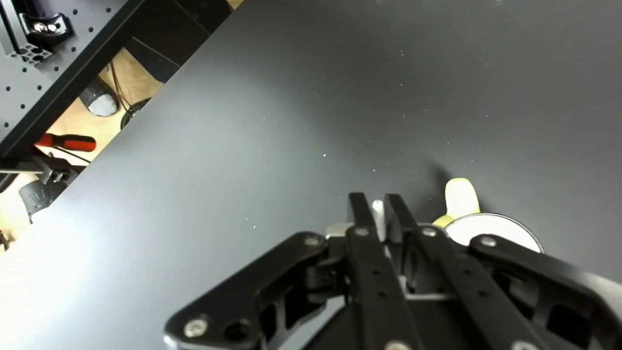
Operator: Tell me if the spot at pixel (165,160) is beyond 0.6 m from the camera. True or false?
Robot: False
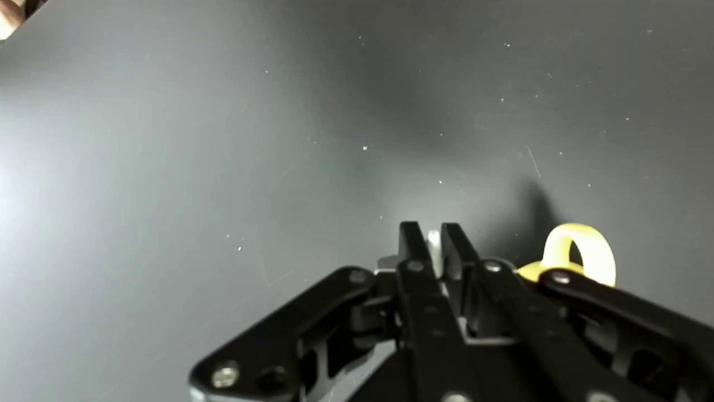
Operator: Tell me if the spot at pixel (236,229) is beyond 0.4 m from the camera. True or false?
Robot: False
